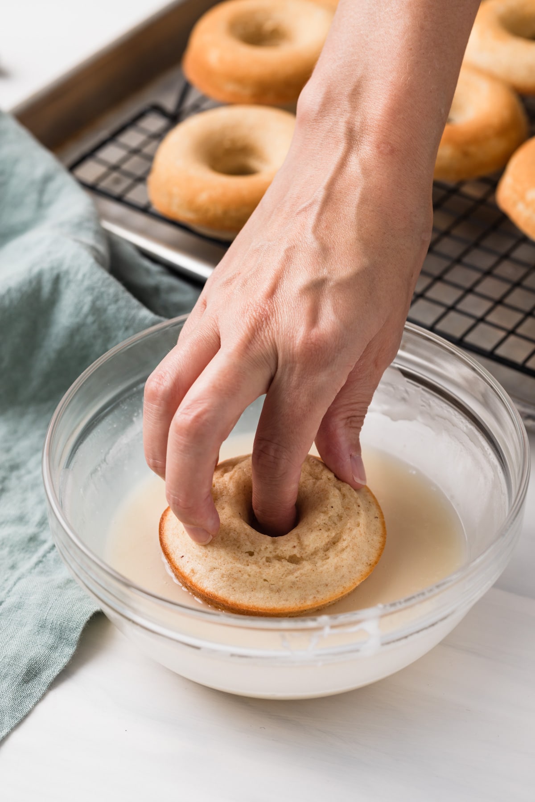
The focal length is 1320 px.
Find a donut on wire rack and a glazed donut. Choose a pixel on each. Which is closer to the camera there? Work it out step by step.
Donut on wire rack: pixel (479, 128), depth ≈ 64.7 cm
Glazed donut: pixel (281, 560), depth ≈ 42.8 cm
Comparison: 42.8 < 64.7
Closer: glazed donut
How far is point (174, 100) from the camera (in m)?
0.77
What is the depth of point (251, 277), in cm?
40.9
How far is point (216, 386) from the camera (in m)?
0.39
